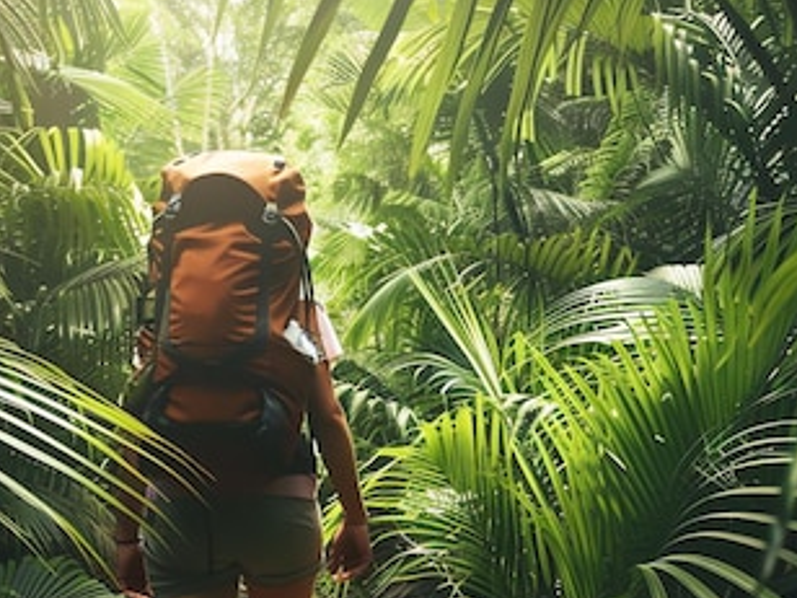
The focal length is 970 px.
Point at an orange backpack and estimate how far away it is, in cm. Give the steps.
Pixel: (229, 311)
Edge pixels: (229, 151), (229, 472)
Size in the image = 472 - 151 = 321 px
Physical size ≈ 72.3 cm
Distance from the camera = focal length × physical size / size in the image = 970 × 72.3 / 321 = 218.5 cm
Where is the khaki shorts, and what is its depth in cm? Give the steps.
Pixel: (231, 542)
Edge pixels: (146, 550), (322, 534)
Size in the image = √((322 - 146)² + (550 - 534)²) = 177 px
Physical size ≈ 39.9 cm
Distance from the camera = focal length × physical size / size in the image = 970 × 39.9 / 177 = 218.7 cm
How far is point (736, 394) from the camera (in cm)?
204.0
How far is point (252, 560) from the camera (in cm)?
218.5
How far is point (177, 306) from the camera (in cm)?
219.8
